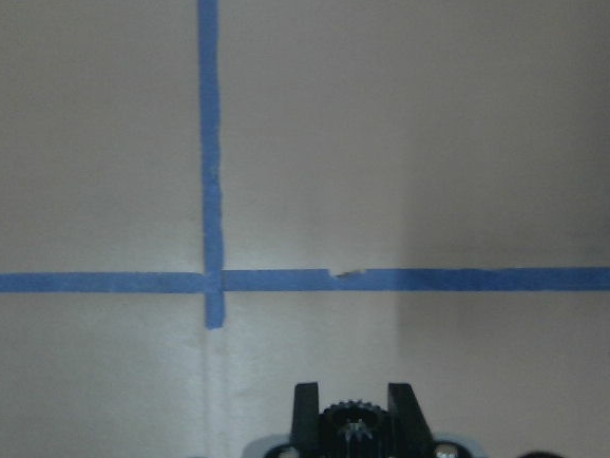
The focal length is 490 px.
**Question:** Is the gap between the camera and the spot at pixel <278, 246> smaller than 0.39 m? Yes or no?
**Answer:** Yes

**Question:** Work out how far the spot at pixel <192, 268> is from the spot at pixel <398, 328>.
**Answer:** About 0.100 m

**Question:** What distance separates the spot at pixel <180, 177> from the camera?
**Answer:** About 0.236 m

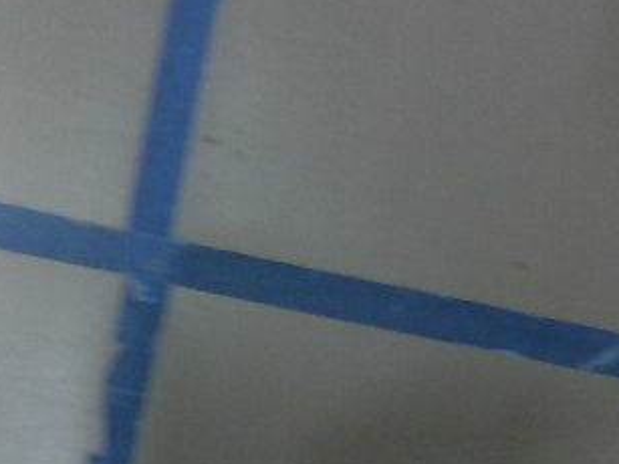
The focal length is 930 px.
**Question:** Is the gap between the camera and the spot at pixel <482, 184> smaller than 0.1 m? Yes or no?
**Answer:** No

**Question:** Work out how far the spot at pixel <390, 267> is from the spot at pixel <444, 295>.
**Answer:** About 0.013 m

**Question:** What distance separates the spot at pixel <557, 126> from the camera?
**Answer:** About 0.192 m

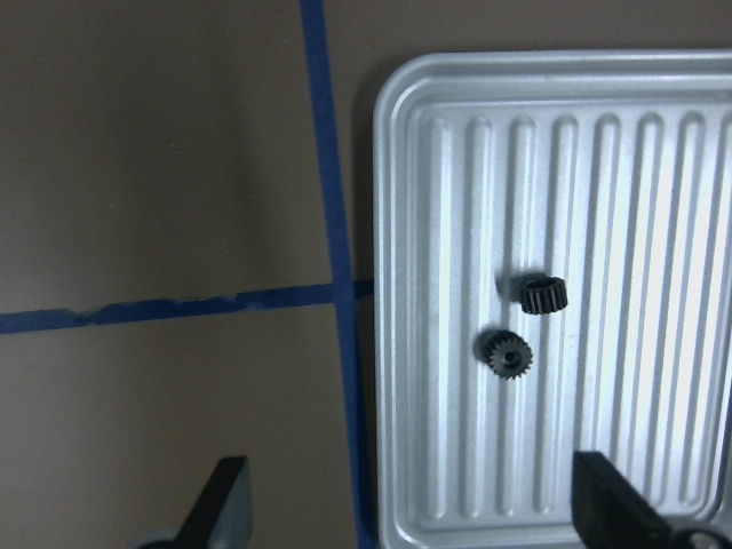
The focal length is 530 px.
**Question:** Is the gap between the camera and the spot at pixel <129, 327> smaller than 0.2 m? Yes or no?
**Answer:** No

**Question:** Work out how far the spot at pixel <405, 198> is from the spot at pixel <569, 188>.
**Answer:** About 0.080 m

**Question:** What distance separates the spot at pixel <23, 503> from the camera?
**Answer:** About 0.286 m

